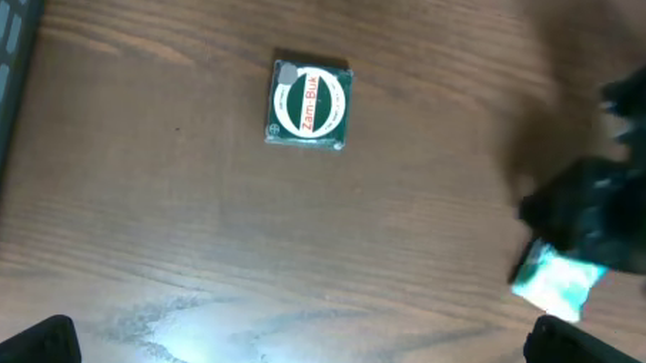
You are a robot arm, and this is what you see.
<question>In this wrist-cam shot, is the small green Zam-Buk box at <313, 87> on the left or the right side of the fingers? Reply in plain English.</question>
<answer>It's right for the small green Zam-Buk box.</answer>
<question>What lateral correction lines the TCP up with the teal packet at <556, 279>, in centimetres? Reply in plain English.</question>
<answer>20.3 cm to the right, more or less.</answer>
<question>How much further along its pointing direction must the tool tip go to reach the level of the small green Zam-Buk box, in centimetres? Reply in plain English.</question>
<answer>Around 28.7 cm forward.</answer>
